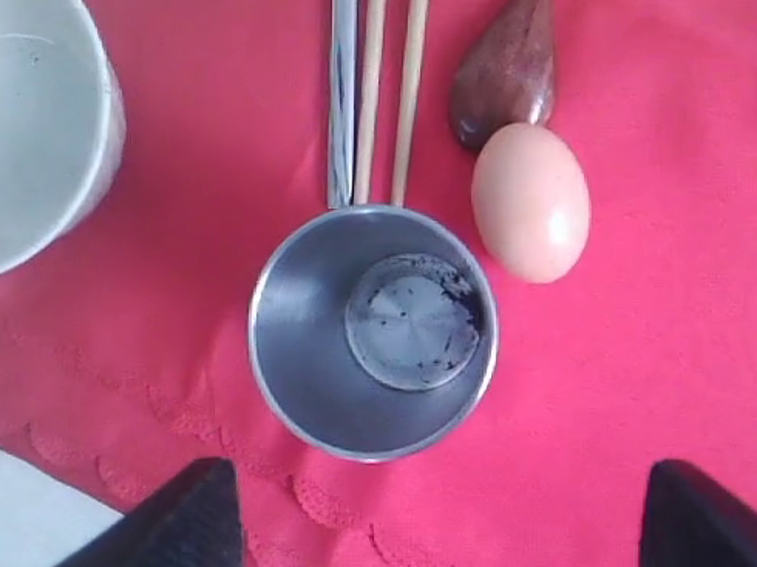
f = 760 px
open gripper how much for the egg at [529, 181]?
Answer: Approx. 0.041 m
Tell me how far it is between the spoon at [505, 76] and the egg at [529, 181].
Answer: Approx. 0.050 m
